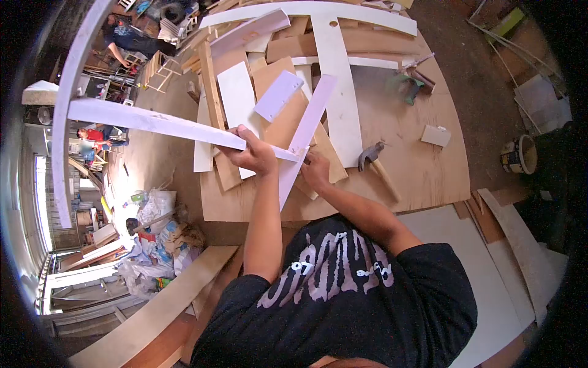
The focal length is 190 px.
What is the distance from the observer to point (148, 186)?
2294 millimetres

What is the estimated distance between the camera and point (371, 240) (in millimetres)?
401

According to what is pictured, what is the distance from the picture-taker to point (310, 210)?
714mm

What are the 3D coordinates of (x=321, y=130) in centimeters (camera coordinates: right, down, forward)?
(10.5, -16.2, 64.1)

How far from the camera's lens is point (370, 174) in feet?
2.057

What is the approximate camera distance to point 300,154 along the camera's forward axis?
0.583m

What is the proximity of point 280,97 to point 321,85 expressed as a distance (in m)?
0.159

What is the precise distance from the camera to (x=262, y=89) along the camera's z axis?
70.1 cm

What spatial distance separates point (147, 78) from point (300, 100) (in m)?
2.568

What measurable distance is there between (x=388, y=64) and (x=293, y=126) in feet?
1.514

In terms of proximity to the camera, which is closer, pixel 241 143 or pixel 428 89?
pixel 241 143

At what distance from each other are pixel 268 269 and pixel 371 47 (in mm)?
826

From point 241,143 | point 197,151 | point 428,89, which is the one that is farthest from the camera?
point 197,151

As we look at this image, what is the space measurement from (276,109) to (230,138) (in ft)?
1.255

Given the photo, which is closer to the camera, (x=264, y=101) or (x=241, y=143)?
(x=241, y=143)

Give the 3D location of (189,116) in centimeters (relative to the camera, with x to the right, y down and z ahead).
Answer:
(-132.1, -78.5, 208.0)

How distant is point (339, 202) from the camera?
52.2 cm

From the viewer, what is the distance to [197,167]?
2.787ft

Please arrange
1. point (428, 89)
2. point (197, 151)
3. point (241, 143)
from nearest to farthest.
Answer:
point (241, 143), point (428, 89), point (197, 151)

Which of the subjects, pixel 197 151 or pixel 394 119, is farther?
pixel 197 151

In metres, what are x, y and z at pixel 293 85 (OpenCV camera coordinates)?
(0.005, -0.336, 0.634)

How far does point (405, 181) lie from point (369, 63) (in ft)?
1.526

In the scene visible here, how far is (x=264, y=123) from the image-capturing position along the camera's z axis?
26.90 inches
